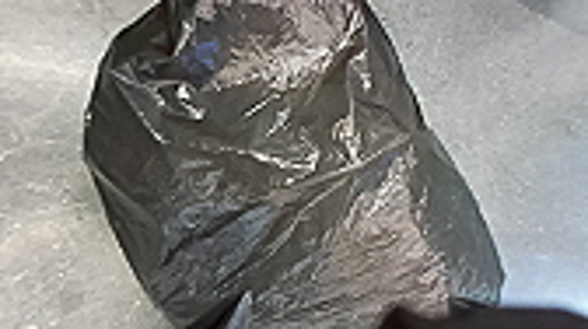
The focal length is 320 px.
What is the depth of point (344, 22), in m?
0.211
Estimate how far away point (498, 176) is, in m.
0.646
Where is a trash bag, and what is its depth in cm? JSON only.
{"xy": [271, 190], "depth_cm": 19.4}
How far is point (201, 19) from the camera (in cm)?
18.5
